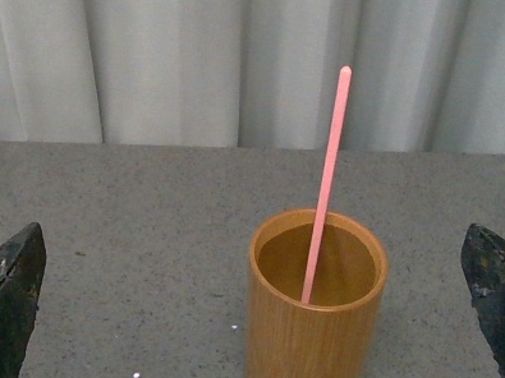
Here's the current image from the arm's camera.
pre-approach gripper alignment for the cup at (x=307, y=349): right 2.0 inches, down 7.3 inches
